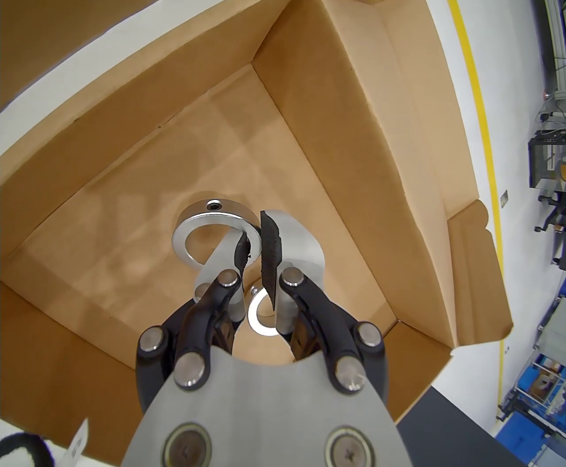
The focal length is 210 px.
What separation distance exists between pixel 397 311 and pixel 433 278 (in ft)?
0.343

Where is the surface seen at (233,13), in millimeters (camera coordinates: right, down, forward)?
(-13, -74, 71)

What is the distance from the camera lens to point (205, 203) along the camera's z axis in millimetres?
124

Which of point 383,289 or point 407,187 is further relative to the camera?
point 383,289

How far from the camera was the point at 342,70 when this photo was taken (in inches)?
3.83

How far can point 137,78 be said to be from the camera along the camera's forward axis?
6.7cm

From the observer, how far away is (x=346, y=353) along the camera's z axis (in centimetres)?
6.1

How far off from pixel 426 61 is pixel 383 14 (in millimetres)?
75

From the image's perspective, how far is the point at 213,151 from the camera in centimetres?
13.8

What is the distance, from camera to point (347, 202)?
17.0cm

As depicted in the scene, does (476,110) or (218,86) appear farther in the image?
(476,110)

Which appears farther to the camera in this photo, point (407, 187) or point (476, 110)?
point (476, 110)

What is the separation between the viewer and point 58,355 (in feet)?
0.374

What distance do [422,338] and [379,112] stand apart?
9.71 inches

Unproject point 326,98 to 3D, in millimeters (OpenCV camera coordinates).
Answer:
(30, -70, 115)

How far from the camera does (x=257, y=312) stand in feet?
0.539

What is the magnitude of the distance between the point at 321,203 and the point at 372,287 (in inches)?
4.75
